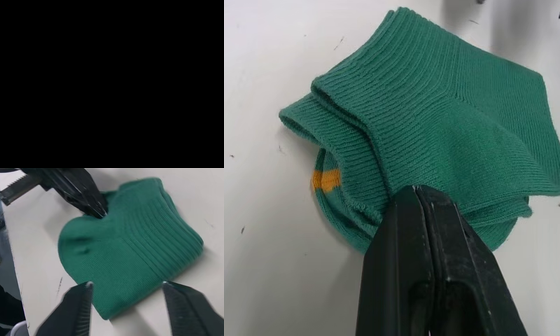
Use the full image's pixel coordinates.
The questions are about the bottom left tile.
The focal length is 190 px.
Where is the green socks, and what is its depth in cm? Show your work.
Location: (127, 244)
Edge pixels: (74, 280), (176, 209)
Apparent span = √((176 - 74)² + (280 - 209)²) = 124 px
Actual span ≈ 9.7 cm
Distance from the camera = focal length · actual span / apparent span = 190 · 9.7 / 124 = 14.9 cm
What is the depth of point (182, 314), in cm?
7.5
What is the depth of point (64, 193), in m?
0.176
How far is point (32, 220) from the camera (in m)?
0.248
